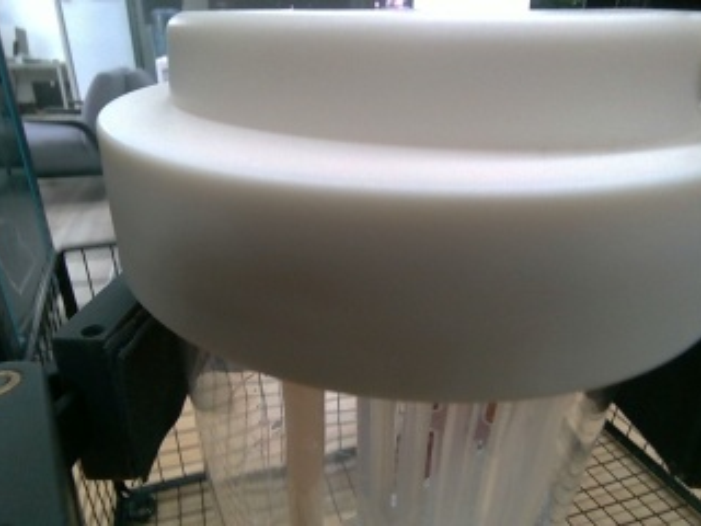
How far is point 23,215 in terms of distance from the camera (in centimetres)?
143.2

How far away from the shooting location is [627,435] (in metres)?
0.324

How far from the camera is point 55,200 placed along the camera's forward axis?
9.257 feet

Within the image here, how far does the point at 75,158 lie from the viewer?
2686 mm

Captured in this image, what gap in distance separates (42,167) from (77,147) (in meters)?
0.218

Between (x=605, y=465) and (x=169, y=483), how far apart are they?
0.899ft

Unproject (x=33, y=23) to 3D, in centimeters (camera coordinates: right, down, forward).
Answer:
(-254.7, -193.0, 372.4)

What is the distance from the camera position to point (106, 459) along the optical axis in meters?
0.074

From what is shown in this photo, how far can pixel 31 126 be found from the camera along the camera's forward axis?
2584mm

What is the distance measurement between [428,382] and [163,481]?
0.292 metres

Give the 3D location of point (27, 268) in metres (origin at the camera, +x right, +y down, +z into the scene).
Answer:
(-1.011, 0.017, 1.450)

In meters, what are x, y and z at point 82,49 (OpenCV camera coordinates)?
(-2.205, -1.755, 3.817)

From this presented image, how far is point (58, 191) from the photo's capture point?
3.005 m

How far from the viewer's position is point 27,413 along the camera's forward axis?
60mm

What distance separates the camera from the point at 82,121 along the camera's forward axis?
2.682 m

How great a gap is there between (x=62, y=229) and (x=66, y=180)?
1.013m

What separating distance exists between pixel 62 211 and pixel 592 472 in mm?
2999
